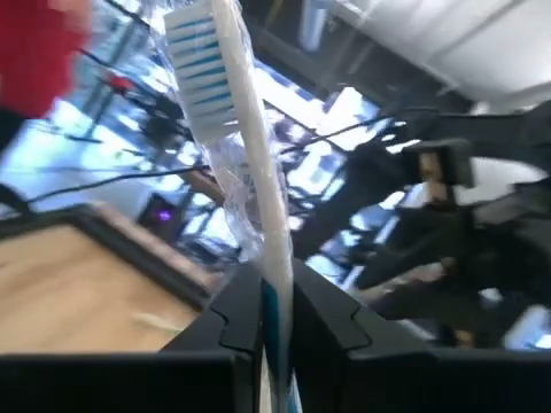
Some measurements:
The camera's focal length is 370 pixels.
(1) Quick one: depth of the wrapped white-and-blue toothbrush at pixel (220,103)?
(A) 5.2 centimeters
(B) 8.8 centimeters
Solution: (B)
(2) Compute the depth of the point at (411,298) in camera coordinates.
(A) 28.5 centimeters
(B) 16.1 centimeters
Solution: (A)
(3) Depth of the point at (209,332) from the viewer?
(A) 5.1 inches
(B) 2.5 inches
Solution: (B)
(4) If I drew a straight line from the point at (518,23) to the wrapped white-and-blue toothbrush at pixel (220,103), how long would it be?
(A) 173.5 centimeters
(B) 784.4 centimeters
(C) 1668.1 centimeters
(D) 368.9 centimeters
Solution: (D)
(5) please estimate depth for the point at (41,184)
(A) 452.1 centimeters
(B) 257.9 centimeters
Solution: (B)
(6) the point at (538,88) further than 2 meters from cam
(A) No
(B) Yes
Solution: (B)
